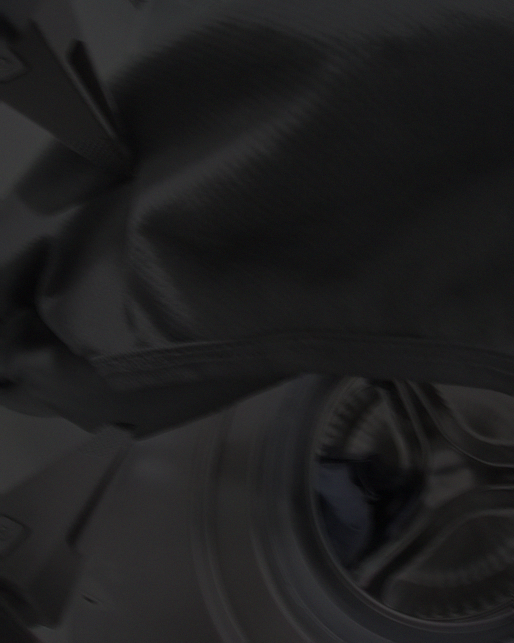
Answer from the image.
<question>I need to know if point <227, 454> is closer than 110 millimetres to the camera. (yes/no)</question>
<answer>no</answer>
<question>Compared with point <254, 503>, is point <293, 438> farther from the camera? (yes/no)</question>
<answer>yes</answer>
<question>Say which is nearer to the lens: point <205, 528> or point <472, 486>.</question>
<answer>point <205, 528></answer>
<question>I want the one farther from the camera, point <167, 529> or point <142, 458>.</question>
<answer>point <142, 458></answer>
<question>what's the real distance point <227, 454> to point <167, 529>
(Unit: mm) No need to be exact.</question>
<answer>97 millimetres</answer>
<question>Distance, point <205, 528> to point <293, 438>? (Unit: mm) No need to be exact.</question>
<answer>112 millimetres</answer>
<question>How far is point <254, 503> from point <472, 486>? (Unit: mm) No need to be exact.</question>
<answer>349 millimetres</answer>
